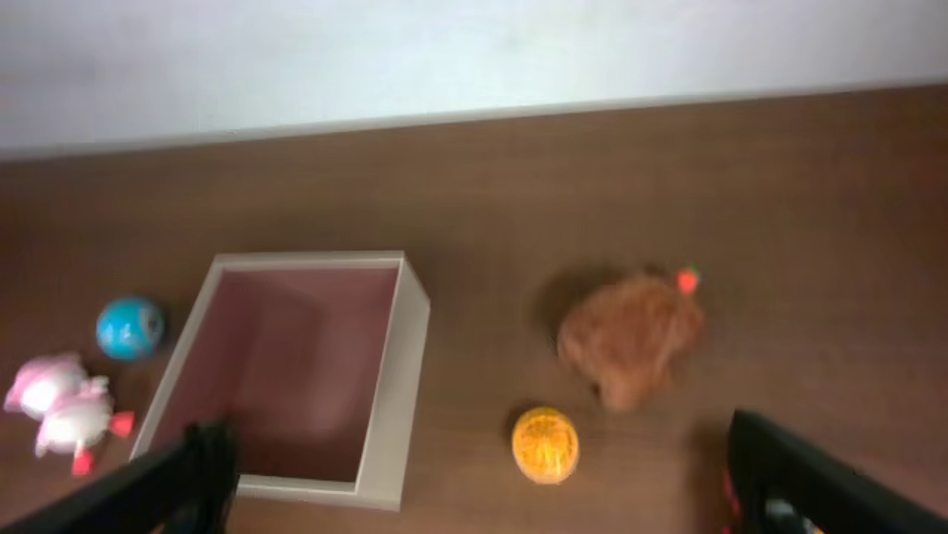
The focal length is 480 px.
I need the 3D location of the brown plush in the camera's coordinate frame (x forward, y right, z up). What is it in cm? (36.1, 12.3, -4.5)
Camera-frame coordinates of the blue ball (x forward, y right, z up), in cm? (49.6, -35.4, -6.4)
